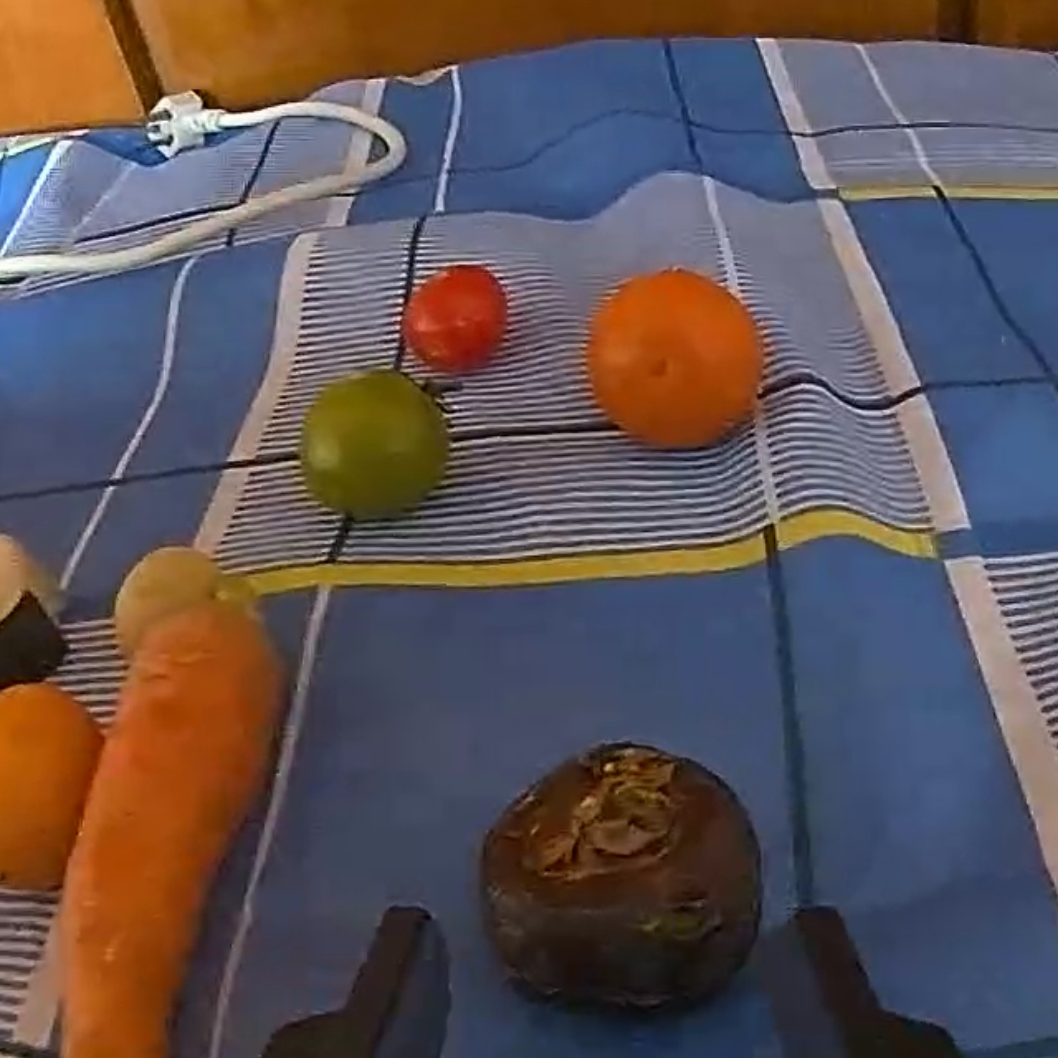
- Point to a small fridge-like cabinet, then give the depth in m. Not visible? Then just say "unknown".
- unknown
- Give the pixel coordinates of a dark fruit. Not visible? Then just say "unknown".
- (625, 876)
